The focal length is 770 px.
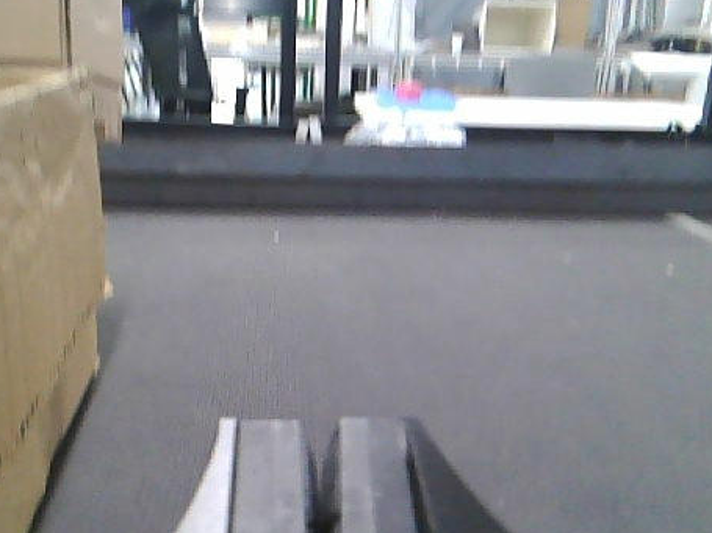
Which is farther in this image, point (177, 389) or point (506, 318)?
point (506, 318)

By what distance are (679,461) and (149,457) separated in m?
0.296

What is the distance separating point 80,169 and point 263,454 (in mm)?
380

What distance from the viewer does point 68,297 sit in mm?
416

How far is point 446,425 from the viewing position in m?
0.470

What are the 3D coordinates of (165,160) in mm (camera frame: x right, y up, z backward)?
(-226, 126, -903)

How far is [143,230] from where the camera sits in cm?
83.7

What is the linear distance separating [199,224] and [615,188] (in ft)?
1.659

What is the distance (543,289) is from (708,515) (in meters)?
0.325

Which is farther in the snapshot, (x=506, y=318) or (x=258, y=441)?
(x=506, y=318)

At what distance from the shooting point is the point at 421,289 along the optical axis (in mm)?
694

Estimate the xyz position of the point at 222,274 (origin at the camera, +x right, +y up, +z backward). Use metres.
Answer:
(-0.124, -0.007, -0.713)

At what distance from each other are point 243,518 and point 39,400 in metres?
0.311

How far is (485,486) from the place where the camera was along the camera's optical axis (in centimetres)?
41.3

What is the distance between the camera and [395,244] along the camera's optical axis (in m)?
0.822

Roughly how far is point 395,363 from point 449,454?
0.381 ft

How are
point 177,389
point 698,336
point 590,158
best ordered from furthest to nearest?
point 590,158 > point 698,336 > point 177,389

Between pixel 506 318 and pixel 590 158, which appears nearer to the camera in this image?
pixel 506 318

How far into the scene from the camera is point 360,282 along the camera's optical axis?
0.705 metres

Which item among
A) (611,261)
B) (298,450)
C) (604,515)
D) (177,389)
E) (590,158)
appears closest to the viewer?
(298,450)

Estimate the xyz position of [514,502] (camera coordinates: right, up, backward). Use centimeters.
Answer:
(8.1, -12.1, -40.1)

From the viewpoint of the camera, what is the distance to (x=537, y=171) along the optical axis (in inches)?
37.20

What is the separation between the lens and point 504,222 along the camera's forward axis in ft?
3.003
